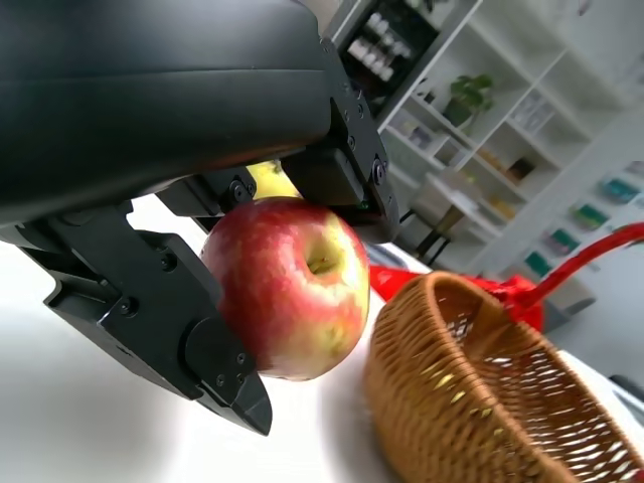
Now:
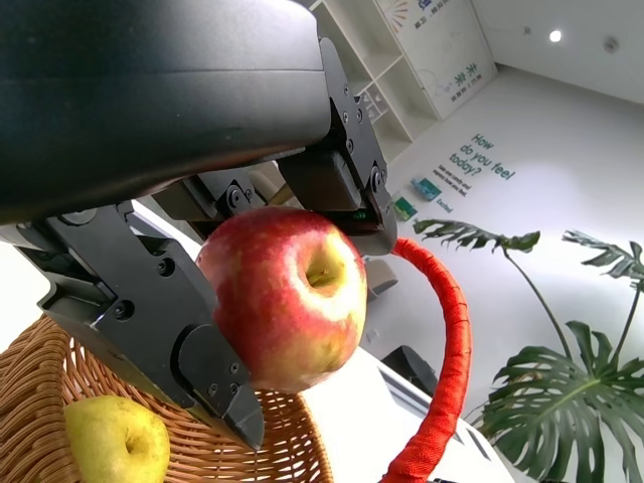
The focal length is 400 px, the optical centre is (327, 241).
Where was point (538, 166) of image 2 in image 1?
out of view
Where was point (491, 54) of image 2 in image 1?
out of view
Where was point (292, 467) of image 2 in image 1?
[586, 447]
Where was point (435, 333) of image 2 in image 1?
out of view
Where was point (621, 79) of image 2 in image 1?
out of view
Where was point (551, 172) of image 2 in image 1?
out of view
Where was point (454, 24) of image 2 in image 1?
out of view
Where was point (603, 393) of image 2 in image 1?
out of view
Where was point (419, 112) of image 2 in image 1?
[595, 106]
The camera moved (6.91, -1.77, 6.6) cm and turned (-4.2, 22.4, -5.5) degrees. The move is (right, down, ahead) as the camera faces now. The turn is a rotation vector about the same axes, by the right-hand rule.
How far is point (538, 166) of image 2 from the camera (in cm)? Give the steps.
Match in image 1: out of view, so can't triangulate
Depth ≈ 290.1 cm
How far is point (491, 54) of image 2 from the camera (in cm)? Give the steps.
Match in image 1: out of view, so can't triangulate
Depth ≈ 363.1 cm
